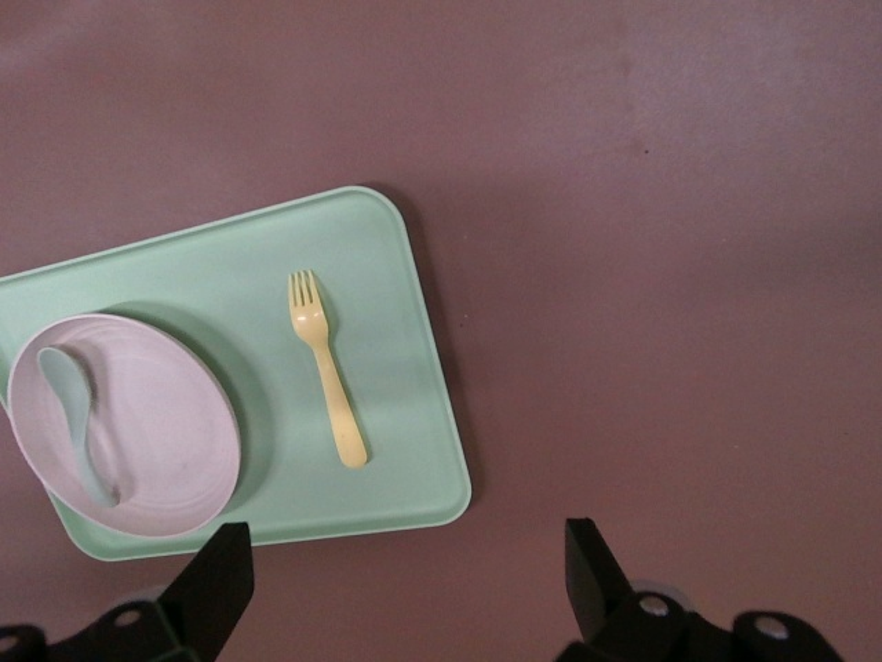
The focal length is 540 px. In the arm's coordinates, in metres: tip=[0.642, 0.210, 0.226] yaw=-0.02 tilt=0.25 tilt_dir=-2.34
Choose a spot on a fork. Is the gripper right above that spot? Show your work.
Fork: at (328, 364)
Spot straight below the gripper: (480, 324)
Gap right in the image: about -0.112 m
Gap up in the image: about -0.034 m
Image right, in the arm's axes = (cos(yaw), sin(yaw)) = (cos(-0.02), sin(-0.02)) = (1.000, -0.020)
Image up, in the arm's axes = (-sin(yaw), cos(yaw)) = (0.020, 1.000)
Move = gap right * image right + gap up * image up = -0.112 * (1.000, -0.020) + (-0.034) * (0.020, 1.000) = (-0.113, -0.032) m
Target = tip + move = (0.642, 0.210) + (-0.113, -0.032) = (0.529, 0.178) m
Distance to move = sqrt((-0.113)^2 + (-0.032)^2) = 0.117 m
Lined up (within 0.02 m)? 0.117 >= 0.02, so no
